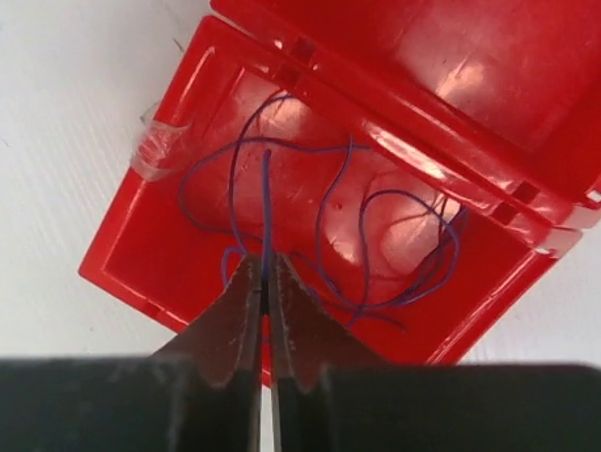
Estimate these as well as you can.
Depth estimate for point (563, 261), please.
26.9 cm
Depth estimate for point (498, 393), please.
3.3 cm
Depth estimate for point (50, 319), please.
31.8 cm
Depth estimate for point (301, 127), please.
25.0 cm
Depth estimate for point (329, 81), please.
16.9 cm
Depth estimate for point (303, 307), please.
10.1 cm
